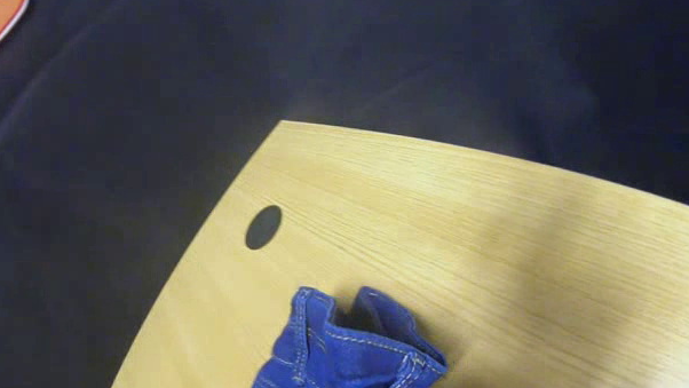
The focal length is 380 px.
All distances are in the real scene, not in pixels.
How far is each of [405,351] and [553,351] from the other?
76 mm

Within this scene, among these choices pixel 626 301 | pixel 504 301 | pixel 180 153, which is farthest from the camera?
pixel 180 153

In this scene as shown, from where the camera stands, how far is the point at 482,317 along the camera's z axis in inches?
6.88

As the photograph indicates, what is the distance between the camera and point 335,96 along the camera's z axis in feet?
1.626

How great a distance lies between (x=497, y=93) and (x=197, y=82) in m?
0.383

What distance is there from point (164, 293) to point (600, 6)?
642 millimetres

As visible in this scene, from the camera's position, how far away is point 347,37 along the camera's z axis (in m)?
0.432

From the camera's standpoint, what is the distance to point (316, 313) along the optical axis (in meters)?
0.195

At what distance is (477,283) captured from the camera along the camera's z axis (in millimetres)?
190

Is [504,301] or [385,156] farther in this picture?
[385,156]

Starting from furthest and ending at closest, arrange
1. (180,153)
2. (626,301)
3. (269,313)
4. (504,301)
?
(180,153) → (269,313) → (504,301) → (626,301)

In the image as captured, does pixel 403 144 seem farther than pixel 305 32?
No

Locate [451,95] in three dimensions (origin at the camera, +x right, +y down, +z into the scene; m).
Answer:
(0.148, -0.162, 0.486)

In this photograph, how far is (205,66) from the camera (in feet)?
1.207

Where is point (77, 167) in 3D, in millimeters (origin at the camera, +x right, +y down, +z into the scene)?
(-273, -42, 300)

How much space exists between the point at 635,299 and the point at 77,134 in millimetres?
457

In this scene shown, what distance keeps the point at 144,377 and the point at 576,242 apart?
0.468 meters

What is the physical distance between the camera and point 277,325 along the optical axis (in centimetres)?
26.4

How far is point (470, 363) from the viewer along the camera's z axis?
0.527 ft

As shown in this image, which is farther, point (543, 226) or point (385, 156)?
point (385, 156)

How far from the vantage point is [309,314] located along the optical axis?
0.653 feet

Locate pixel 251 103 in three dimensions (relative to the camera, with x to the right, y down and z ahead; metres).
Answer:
(-0.117, -0.131, 0.437)

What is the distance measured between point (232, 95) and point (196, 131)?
6.6 centimetres
